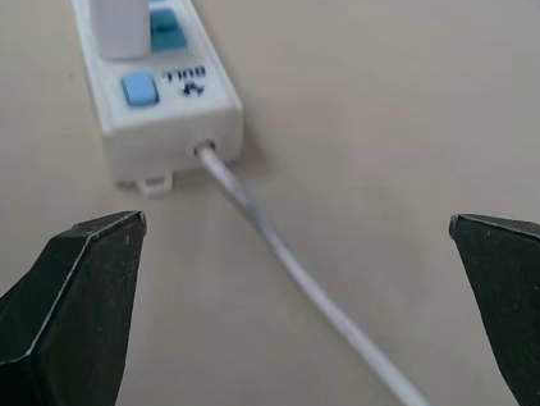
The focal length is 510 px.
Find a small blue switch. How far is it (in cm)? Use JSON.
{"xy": [137, 91], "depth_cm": 21.2}
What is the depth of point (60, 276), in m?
0.068
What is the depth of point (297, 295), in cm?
19.9
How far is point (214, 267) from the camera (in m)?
0.205
